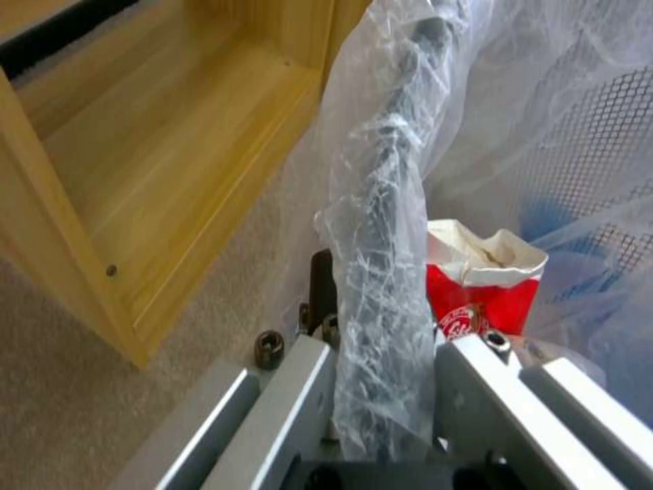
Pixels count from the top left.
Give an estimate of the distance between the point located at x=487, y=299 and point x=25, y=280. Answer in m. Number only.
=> 0.659
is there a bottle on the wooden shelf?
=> no, no bottle there
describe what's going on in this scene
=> a gripper's metal fingers are around a dark rim covered in clear plastic, which looks like the edge of a lined mesh bin. a crumpled red and white paper item sits on the bin side, and a light wood piece of furniture stands on beige carpet to the left.
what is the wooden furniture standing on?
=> the wooden furniture is standing on the carpeted floor.
